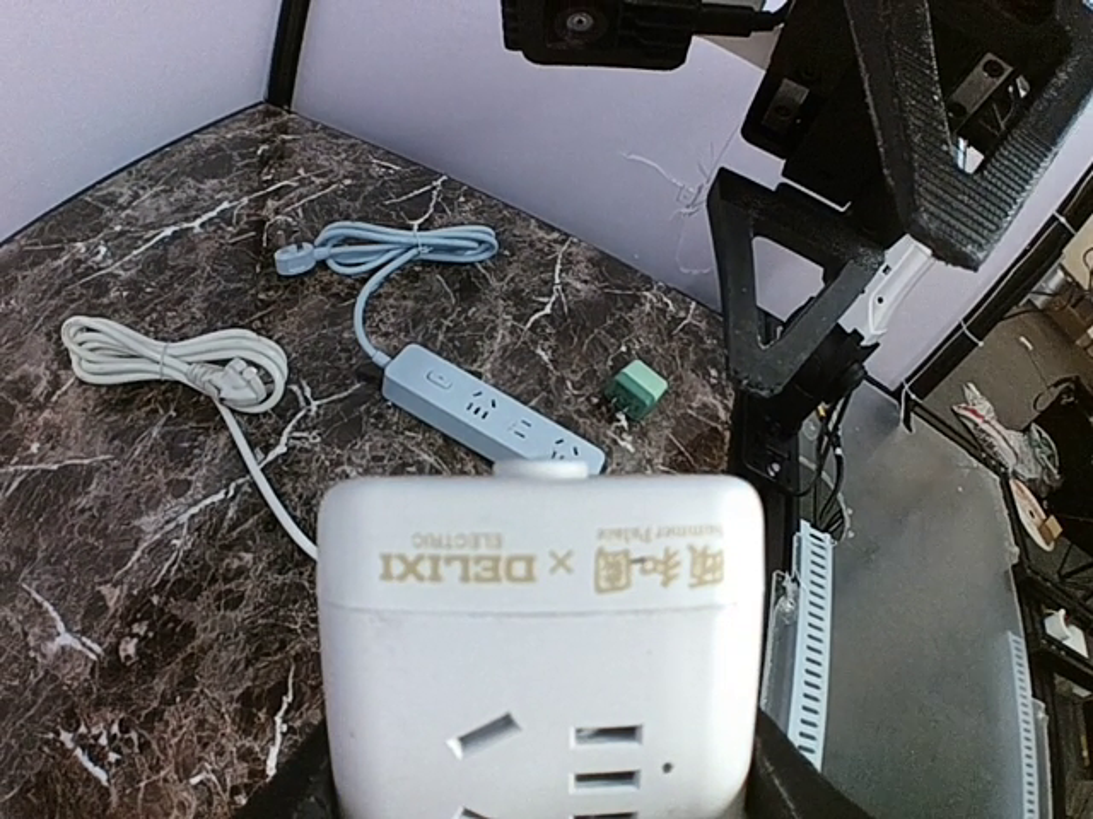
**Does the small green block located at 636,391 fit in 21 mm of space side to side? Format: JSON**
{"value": false}

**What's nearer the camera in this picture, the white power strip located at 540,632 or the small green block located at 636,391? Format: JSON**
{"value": "white power strip"}

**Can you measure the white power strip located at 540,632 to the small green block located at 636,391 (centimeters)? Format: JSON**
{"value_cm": 45.1}

